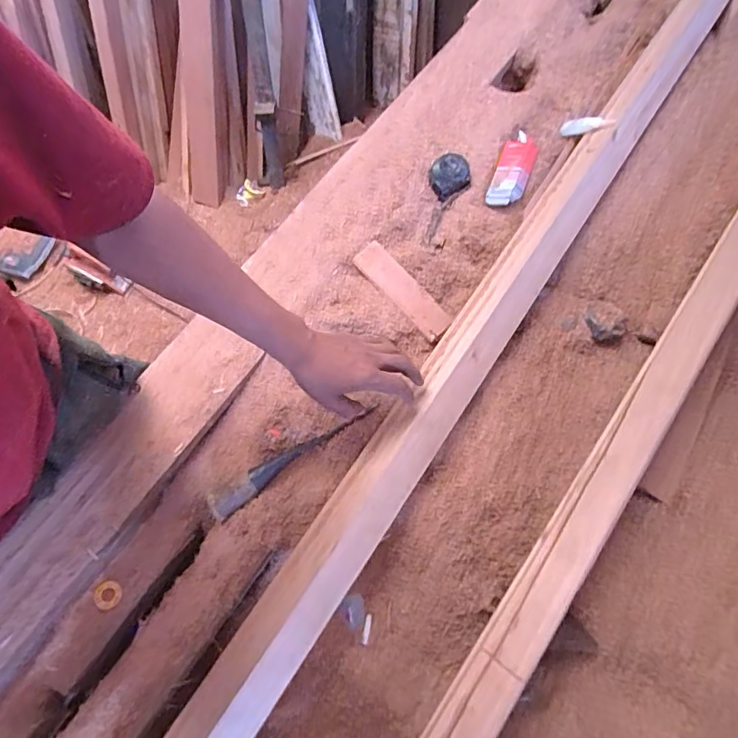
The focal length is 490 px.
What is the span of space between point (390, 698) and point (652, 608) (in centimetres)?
33.6

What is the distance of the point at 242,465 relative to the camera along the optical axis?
670 mm

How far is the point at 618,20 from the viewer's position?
1.10m

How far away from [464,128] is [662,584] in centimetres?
74.0

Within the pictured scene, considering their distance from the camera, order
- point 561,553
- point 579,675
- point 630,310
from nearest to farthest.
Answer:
point 561,553, point 579,675, point 630,310

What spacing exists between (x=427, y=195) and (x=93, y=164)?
609 millimetres

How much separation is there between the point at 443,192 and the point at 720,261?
43.3cm

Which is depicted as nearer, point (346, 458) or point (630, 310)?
point (346, 458)

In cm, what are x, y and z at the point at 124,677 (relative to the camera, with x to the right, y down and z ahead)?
(-27.8, 34.6, 57.1)

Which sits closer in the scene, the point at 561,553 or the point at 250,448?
the point at 561,553

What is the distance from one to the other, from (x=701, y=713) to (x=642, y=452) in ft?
0.97

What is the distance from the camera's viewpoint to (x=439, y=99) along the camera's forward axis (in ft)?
3.00

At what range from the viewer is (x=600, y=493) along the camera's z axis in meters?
0.55

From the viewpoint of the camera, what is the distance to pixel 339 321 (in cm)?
71.4

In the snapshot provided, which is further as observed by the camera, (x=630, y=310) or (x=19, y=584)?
(x=630, y=310)

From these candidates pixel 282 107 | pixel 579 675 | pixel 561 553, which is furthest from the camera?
pixel 282 107

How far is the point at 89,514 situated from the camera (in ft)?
1.98

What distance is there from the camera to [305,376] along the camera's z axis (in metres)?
0.52

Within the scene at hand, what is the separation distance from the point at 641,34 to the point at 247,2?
1145 millimetres

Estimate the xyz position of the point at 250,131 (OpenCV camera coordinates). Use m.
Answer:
(-0.424, -0.848, 1.656)

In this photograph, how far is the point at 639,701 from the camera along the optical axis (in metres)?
0.61

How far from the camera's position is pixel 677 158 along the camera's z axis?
829 millimetres

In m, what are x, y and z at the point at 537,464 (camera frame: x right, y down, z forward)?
(0.222, 0.123, 0.666)
